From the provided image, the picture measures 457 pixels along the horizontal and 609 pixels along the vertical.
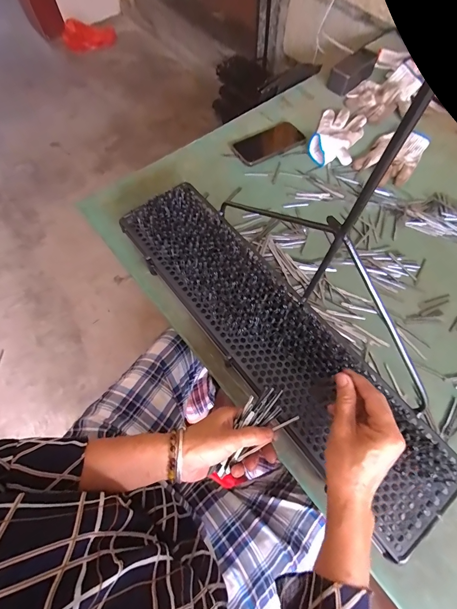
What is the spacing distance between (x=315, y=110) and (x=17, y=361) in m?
1.254

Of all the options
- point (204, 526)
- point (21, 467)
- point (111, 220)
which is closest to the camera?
point (21, 467)

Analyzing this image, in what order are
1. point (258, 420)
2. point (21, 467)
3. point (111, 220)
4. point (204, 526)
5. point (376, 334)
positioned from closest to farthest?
point (21, 467) → point (258, 420) → point (204, 526) → point (376, 334) → point (111, 220)

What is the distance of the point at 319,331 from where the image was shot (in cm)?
42.6

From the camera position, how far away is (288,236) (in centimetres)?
58.9

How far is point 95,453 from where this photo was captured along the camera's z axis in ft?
1.044

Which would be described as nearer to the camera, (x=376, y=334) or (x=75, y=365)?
(x=376, y=334)

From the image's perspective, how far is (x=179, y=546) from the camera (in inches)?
14.06

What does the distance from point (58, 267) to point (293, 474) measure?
1195mm

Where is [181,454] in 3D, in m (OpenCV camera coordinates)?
(-0.050, 0.160, 0.322)

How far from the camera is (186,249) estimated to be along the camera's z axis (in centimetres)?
48.4

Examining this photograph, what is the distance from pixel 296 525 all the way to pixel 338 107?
35.44 inches

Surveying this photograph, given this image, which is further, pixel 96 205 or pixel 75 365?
pixel 75 365

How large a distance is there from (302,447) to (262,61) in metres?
1.452

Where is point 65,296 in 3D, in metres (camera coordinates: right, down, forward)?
(-0.646, -0.032, 1.199)

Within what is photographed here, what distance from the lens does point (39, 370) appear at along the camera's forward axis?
3.598 feet

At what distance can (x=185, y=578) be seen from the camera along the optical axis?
28.4 centimetres

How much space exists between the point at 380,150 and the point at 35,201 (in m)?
1.486

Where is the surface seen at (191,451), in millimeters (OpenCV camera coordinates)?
(-40, 157, 324)

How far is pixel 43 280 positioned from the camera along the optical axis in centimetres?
124.7

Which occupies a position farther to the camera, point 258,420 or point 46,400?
point 46,400

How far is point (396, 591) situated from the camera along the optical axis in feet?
1.243

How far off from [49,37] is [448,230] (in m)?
2.393
